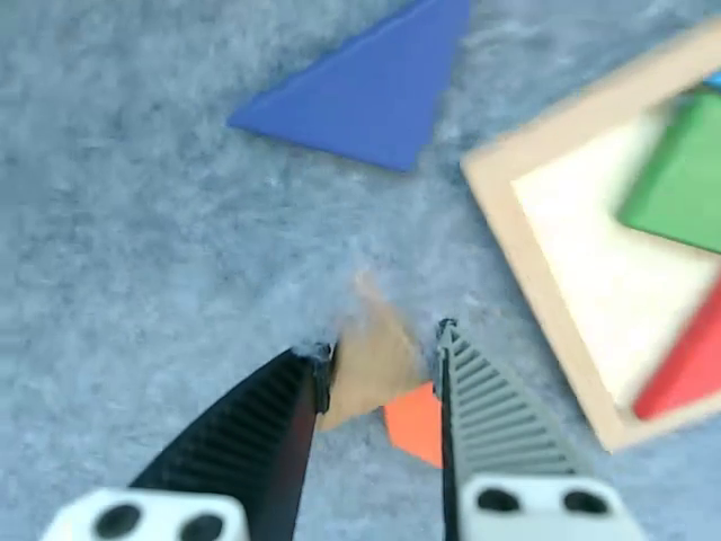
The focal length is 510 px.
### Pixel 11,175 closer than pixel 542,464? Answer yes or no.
no

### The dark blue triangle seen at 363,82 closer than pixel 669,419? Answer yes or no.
yes

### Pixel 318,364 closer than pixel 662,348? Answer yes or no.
yes

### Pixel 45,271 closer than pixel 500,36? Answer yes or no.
no

